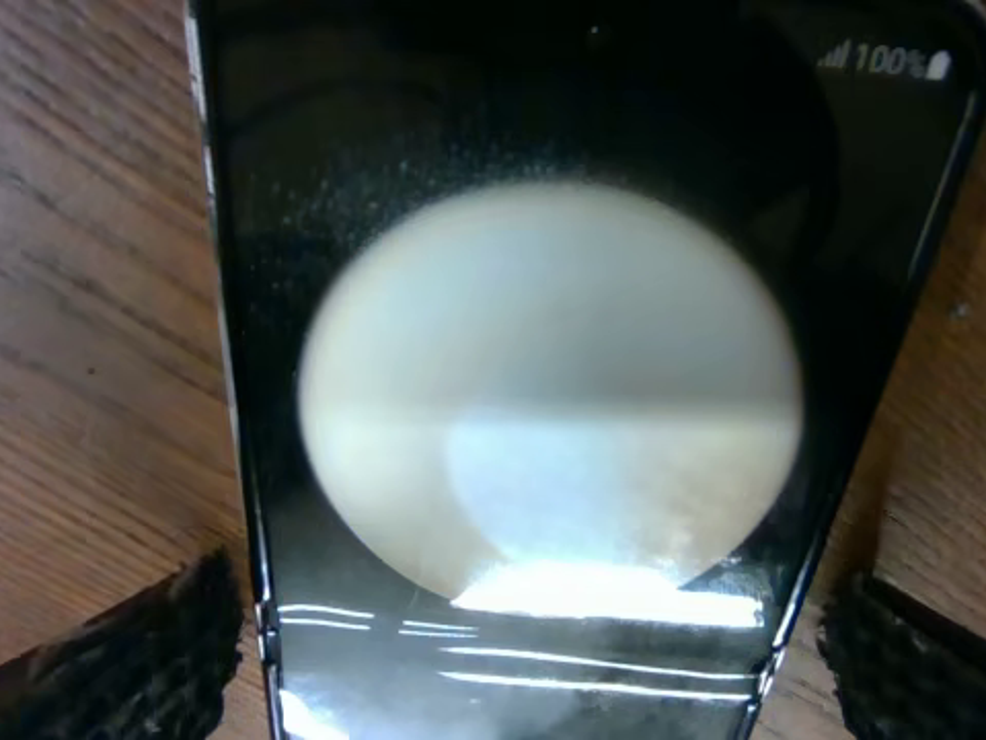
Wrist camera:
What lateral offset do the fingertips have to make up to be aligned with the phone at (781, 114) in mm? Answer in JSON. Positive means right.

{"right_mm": 24}

